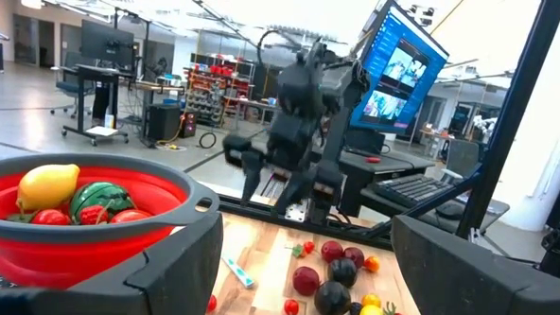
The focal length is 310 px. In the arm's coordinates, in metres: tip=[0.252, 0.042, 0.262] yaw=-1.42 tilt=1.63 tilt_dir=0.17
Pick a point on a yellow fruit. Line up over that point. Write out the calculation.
Yellow fruit: at (47, 183)
Spot straight below the gripper: below the picture
Error right in the picture ~ -0.226 m
Error up in the picture ~ 0.178 m
Picture right, in the arm's axes = (cos(yaw), sin(yaw)) = (cos(-1.42), sin(-1.42)) = (0.150, -0.989)
Picture up, in the arm's axes = (-sin(yaw), cos(yaw)) = (0.989, 0.150)
Move = error right * picture right + error up * picture up = -0.226 * (0.150, -0.989) + 0.178 * (0.989, 0.150) = (0.142, 0.250) m
Target = tip + move = (0.252, 0.042) + (0.142, 0.250) = (0.394, 0.292) m
Distance to move = sqrt(0.142**2 + 0.250**2) = 0.288 m
Lined up before moving (within 0.02 m)? 0.288 >= 0.02, so no
